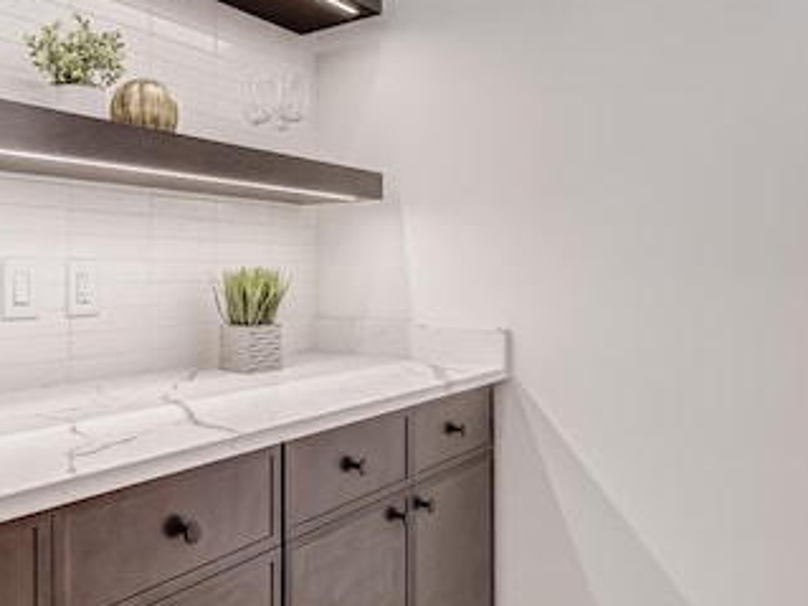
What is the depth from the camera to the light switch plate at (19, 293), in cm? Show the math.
Opposite edges: (18, 258), (18, 321)
Actual size across the line of sight ≈ 12.7 cm
Size in the image = 321 − 258 = 63 px
Focal length ≈ 740 px
Depth = focal length × actual size / size in the image = 740 × 12.7 / 63 = 149.2 cm
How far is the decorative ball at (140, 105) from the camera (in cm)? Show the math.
Opposite edges: (108, 108), (179, 108)
Actual size across the line of sight ≈ 14.5 cm
Size in the image = 179 − 108 = 71 px
Depth = focal length × actual size / size in the image = 740 × 14.5 / 71 = 151.1 cm
